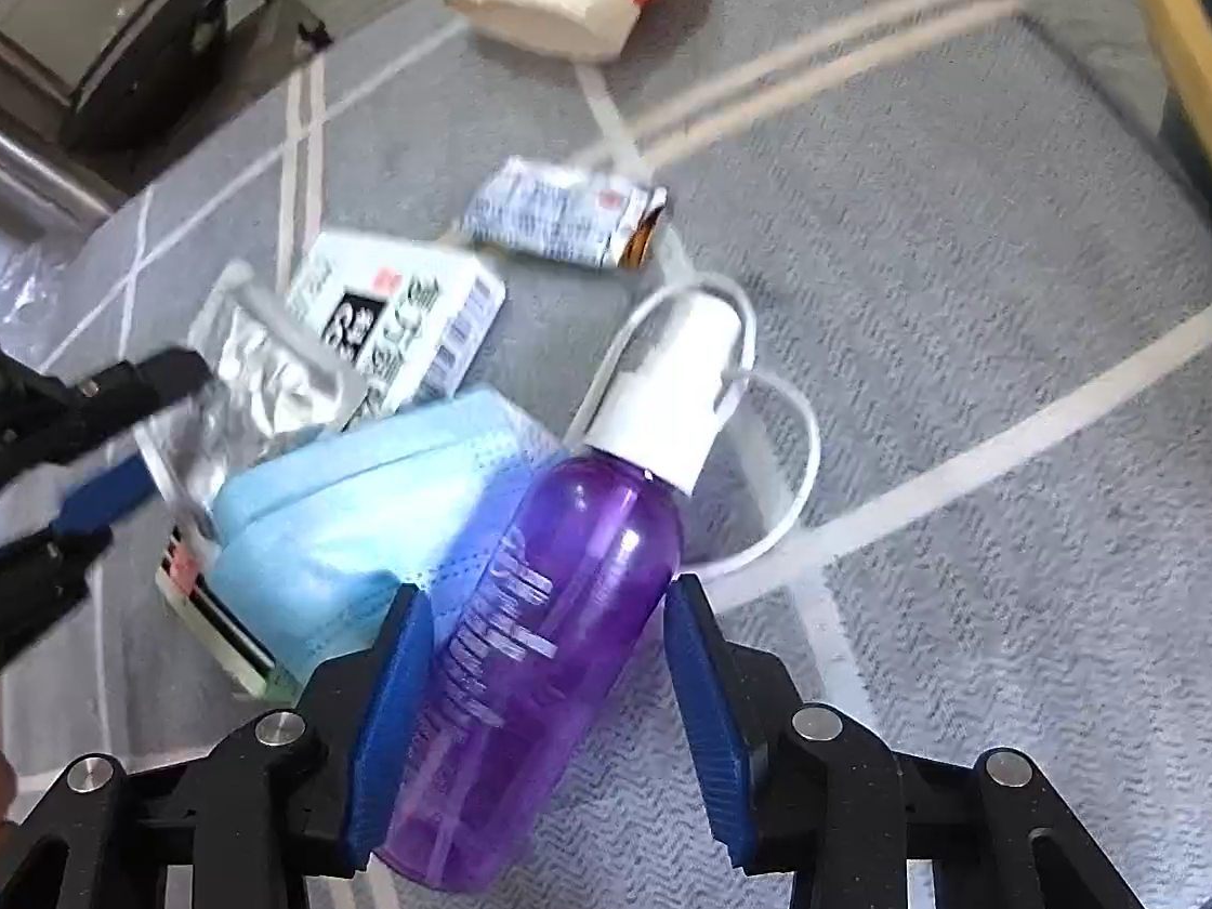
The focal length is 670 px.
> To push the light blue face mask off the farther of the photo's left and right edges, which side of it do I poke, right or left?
left
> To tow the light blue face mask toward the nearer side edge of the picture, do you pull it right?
no
